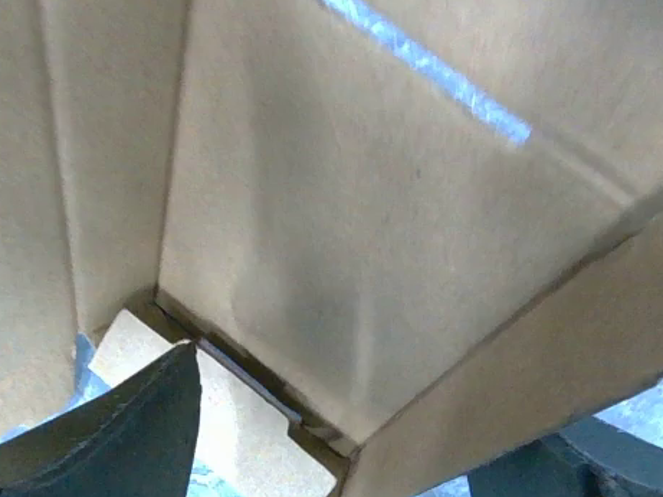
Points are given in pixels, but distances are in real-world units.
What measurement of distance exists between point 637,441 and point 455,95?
5.6 centimetres

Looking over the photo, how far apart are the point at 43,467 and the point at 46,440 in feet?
0.041

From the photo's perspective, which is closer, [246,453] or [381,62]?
[381,62]

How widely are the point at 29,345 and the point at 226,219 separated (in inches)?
2.42

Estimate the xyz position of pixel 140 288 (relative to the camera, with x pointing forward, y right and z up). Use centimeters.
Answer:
(17.4, -5.4, -1.1)

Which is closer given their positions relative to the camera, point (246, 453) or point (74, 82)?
point (74, 82)

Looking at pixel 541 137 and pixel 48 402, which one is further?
pixel 48 402

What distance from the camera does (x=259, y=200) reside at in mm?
132

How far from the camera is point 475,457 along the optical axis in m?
0.105

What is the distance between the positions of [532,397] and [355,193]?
0.048 meters

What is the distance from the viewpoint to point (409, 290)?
123 millimetres

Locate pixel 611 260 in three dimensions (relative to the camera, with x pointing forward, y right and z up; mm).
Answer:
(91, 41, -2)

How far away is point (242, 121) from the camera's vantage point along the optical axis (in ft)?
0.399

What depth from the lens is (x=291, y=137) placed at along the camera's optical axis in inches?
4.62

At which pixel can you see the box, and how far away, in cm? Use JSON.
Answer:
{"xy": [344, 186], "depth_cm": 11.7}

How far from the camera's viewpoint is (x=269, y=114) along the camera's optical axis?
0.117 meters

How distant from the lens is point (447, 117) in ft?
0.320

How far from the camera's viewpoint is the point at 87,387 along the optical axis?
0.190m
